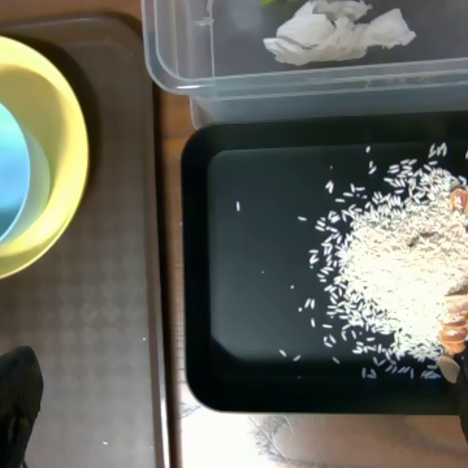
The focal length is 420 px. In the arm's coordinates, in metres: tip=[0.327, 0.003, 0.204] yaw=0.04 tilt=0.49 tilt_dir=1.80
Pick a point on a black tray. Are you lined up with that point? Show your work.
Black tray: at (260, 167)
Spot straight below the gripper: (273, 295)
Error right in the picture ≈ -0.010 m
Error up in the picture ≈ 0.094 m
Picture right, in the arm's axes = (cos(yaw), sin(yaw)) = (cos(0.04), sin(0.04)) = (0.999, 0.040)
Picture up, in the arm's axes = (-sin(yaw), cos(yaw)) = (-0.040, 0.999)
Move = error right × picture right + error up × picture up = -0.010 × (0.999, 0.040) + 0.094 × (-0.040, 0.999) = (-0.014, 0.094) m
Target = tip + move = (0.327, 0.003) + (-0.014, 0.094) = (0.313, 0.097) m
Distance to move = √((-0.014)² + 0.094²) = 0.095 m
Lined up (within 0.02 m)? 0.095 ≥ 0.02, so no
